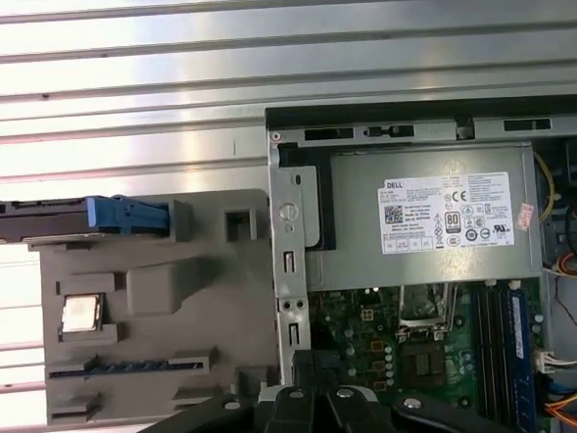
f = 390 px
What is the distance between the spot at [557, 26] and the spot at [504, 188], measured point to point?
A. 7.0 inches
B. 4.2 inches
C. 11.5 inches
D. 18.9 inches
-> C.
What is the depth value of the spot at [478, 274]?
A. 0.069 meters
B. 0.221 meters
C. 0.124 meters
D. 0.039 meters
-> B.
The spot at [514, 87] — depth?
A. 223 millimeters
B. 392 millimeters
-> B.
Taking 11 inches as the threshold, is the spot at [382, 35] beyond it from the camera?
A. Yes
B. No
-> A.
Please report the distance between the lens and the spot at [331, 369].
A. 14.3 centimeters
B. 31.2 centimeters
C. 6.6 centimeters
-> A.
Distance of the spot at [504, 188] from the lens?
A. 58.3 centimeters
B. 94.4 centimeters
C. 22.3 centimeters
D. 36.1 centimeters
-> C.
